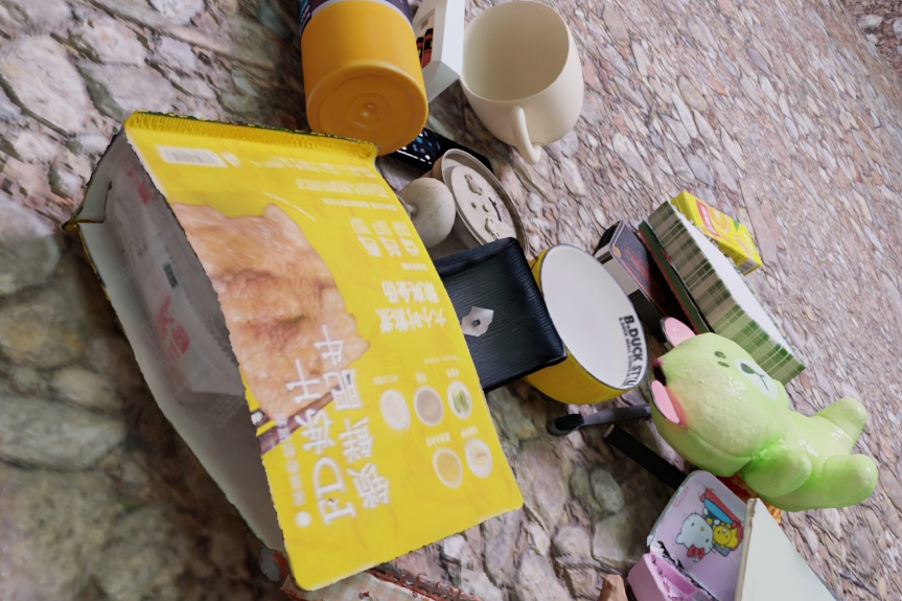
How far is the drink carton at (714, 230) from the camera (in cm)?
104.4
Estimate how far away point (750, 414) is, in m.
0.694
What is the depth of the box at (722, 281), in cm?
89.4
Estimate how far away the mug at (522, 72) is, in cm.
79.1
